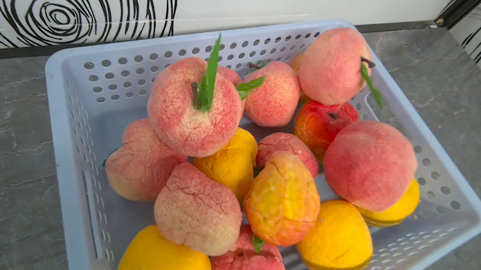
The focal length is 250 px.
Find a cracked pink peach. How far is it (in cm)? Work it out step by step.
Pixel: (196, 205)
Edges: (161, 191), (237, 236)
Size in the image = √((237 − 161)² + (236 − 191)²) = 88 px
True size ≈ 6.2 cm
Depth = focal length × true size / size in the image = 250 × 6.2 / 88 = 17.6 cm
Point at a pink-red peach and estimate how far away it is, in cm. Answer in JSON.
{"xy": [370, 156], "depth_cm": 20.0}
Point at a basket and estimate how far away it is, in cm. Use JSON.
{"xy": [98, 77], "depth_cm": 23.9}
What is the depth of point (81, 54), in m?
0.213
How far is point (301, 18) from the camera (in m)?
0.441
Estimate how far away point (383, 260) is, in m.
0.232
